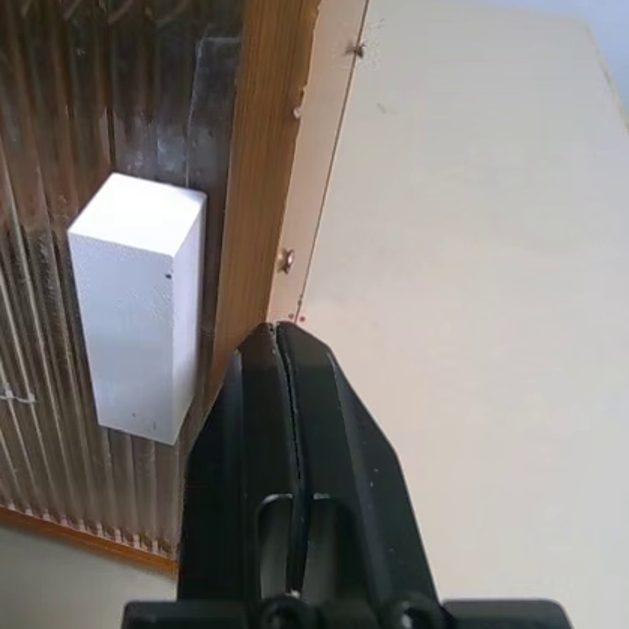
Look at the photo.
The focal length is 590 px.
Question: How wide is the white handle, so I know how far to open the claw?
Answer: roughly 20 mm

Question: Range to the white handle?
Answer: I'd say 91 mm.

